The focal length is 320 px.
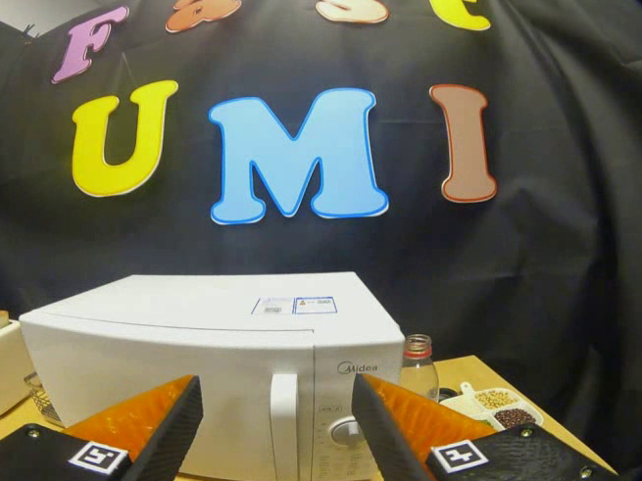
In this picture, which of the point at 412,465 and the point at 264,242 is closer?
the point at 412,465

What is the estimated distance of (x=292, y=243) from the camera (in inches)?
24.03

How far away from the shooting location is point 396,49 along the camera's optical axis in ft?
1.939

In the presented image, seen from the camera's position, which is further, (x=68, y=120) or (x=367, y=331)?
(x=68, y=120)

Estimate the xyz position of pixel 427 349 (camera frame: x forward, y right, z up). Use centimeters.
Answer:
(26.6, 9.9, -11.1)

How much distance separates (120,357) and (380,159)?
0.557 metres

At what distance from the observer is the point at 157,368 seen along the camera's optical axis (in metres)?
0.212

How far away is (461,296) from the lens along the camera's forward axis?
1.970ft

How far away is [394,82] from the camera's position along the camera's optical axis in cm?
59.2

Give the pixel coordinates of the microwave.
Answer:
(217, 368)

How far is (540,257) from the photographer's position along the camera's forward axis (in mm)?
563

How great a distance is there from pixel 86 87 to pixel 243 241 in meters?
0.688

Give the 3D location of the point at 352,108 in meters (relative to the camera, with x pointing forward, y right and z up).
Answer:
(0.595, 0.069, 0.304)

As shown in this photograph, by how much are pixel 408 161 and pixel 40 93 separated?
1076mm

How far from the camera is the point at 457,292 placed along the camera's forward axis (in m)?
0.601

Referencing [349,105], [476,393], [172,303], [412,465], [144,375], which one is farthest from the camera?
[349,105]

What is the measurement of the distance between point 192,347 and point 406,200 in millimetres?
498

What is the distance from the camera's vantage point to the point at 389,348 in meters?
0.218
